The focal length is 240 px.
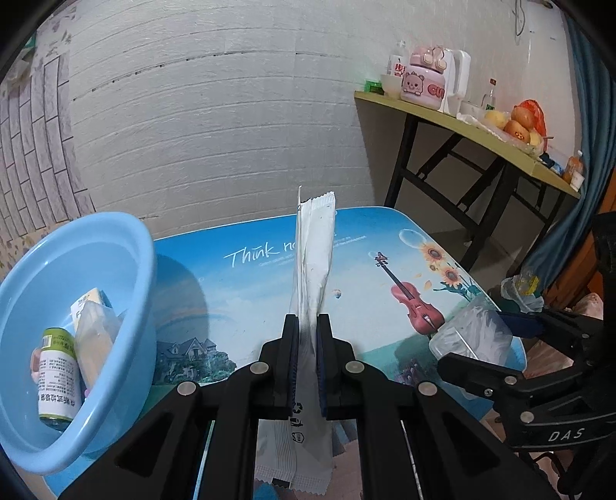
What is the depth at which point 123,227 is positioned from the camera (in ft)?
0.552

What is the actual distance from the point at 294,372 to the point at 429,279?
0.255 meters

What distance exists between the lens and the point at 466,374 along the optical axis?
0.098m

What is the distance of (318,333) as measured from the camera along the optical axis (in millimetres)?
103

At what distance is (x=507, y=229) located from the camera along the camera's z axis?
119.0 centimetres

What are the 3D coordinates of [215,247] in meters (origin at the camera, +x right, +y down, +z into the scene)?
(-0.121, -0.018, 0.296)

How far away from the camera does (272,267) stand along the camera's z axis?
275mm

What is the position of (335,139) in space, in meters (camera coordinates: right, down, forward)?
(0.092, -0.403, 0.709)

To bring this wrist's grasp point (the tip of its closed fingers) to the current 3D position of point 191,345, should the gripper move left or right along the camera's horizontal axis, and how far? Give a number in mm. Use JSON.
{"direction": "left", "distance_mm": 107}

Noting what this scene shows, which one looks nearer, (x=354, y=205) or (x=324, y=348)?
(x=324, y=348)

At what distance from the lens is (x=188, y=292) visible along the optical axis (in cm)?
23.5

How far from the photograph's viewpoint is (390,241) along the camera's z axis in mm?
335

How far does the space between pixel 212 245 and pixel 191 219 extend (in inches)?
20.93

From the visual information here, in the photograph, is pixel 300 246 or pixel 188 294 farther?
pixel 188 294

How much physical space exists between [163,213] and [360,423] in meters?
0.825

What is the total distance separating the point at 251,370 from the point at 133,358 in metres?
0.068

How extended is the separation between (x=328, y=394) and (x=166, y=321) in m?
0.202

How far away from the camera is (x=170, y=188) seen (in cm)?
63.3

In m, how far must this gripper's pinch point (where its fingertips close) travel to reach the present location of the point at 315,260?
0.035

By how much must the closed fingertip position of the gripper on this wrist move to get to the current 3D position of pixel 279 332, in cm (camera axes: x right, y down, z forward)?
(-2.6, 3.1, 8.0)

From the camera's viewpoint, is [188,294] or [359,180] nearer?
[188,294]

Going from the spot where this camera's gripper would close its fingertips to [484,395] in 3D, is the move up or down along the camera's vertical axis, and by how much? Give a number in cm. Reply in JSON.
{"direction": "down", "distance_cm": 3.6}

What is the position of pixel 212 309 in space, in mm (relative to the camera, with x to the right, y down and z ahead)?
(-96, 49, 223)

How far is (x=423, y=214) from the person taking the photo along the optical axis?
110.6 cm

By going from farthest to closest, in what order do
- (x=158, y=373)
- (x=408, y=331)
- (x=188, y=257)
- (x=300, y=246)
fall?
(x=188, y=257), (x=408, y=331), (x=158, y=373), (x=300, y=246)

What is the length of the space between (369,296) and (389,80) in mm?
596

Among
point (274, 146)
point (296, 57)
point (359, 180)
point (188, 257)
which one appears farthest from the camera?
point (359, 180)
